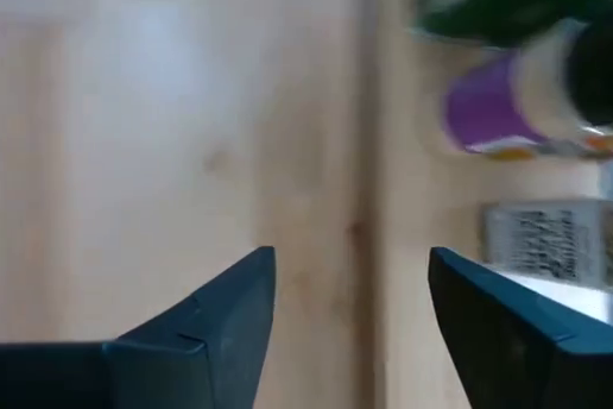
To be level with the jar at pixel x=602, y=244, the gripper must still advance 2 inches.
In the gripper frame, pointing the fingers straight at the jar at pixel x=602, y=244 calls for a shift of 5 inches right and 1 inch down.
